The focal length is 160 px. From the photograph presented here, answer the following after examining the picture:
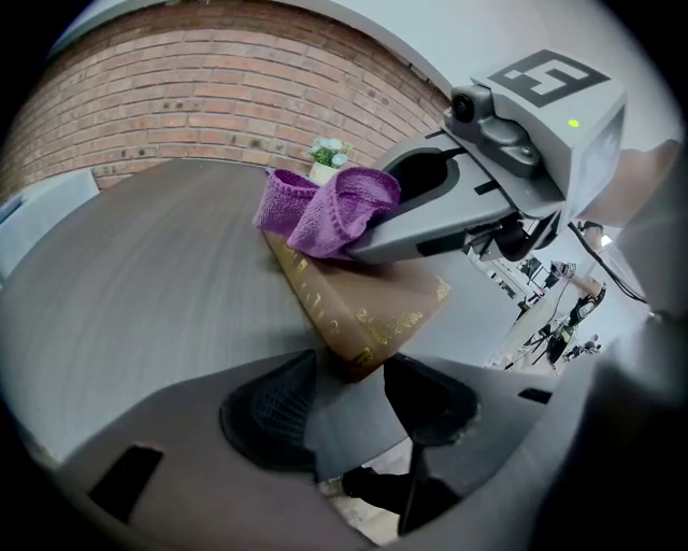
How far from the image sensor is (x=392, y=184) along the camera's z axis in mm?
110

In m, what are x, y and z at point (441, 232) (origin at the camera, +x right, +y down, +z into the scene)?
(0.061, -0.025, 0.095)

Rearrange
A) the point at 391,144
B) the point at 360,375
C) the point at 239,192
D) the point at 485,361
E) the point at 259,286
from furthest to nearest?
1. the point at 391,144
2. the point at 239,192
3. the point at 485,361
4. the point at 259,286
5. the point at 360,375

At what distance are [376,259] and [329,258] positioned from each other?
3.8 centimetres

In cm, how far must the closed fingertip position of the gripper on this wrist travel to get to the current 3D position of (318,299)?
4.4

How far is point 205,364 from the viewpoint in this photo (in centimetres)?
7.3

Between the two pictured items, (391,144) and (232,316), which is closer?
(232,316)

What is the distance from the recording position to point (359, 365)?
0.283ft

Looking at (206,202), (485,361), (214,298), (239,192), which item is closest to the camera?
(214,298)

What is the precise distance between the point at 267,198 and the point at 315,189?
3.5 cm

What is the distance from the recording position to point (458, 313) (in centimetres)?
22.4

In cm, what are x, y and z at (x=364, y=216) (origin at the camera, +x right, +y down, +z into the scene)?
(1.2, -3.6, 10.4)

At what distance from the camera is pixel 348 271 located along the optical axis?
12.7cm

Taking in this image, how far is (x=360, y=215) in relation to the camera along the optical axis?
0.104 metres

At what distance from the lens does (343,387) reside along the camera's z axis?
0.315 feet

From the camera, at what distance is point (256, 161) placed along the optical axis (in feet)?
1.718

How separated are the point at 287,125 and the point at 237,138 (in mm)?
199

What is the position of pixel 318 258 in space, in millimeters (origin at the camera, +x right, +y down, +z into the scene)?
(-22, -10, 126)

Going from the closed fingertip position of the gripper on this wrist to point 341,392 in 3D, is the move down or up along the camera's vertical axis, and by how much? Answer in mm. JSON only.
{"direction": "down", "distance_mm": 27}

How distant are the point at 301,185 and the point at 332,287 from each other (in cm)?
7.5

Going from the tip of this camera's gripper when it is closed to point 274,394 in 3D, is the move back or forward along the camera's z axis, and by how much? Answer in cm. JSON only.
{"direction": "back", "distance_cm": 6.9}

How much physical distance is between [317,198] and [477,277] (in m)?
0.562

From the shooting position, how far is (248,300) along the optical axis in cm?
12.1

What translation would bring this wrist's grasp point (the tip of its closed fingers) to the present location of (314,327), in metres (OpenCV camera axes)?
(-0.034, -0.008, 0.016)

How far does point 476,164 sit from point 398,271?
4.49 inches

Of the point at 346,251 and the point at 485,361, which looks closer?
the point at 346,251
